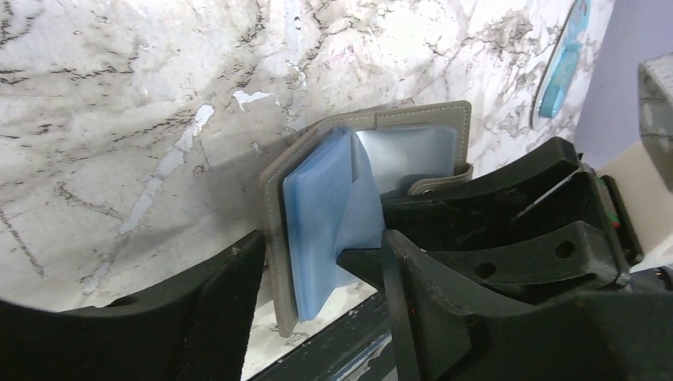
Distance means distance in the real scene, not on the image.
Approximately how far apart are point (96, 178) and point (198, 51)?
2.45 inches

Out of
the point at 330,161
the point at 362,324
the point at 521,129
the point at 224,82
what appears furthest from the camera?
the point at 521,129

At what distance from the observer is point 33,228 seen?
0.118m

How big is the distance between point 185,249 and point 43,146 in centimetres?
6.8

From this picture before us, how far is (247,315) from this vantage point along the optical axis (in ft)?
0.392

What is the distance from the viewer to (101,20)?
0.369ft

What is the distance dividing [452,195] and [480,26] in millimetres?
166

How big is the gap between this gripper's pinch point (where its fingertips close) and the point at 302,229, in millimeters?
19

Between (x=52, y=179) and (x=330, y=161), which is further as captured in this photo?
(x=330, y=161)

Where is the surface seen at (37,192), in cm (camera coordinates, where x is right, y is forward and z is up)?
(-10.3, 11.6, 0.1)

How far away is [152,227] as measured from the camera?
0.480 feet

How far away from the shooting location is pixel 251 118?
162mm

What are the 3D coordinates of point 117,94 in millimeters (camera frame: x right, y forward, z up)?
(-80, 122, 36)

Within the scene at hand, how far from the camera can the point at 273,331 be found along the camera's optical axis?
0.222 meters

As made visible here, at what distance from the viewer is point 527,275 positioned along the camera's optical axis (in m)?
0.137

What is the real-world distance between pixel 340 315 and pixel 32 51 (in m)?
0.236

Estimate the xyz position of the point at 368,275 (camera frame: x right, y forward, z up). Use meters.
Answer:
(0.016, 0.192, -0.045)

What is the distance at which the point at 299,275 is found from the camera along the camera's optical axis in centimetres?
17.8

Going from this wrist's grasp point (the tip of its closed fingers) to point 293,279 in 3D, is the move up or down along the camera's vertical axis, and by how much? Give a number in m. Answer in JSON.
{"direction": "down", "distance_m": 0.026}

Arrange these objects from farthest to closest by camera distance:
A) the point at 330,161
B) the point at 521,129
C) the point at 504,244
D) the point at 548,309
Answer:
the point at 521,129 → the point at 504,244 → the point at 330,161 → the point at 548,309

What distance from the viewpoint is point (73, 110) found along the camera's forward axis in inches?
4.53

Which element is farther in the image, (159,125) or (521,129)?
(521,129)

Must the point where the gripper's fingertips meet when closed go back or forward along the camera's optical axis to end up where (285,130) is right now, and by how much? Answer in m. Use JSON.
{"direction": "forward", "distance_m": 0.028}

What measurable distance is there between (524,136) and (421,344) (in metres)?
0.412

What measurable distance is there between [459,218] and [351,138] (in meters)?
0.077

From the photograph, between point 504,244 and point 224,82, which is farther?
point 504,244

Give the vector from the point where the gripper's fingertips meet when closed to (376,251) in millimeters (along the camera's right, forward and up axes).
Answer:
(27, 40, -12)
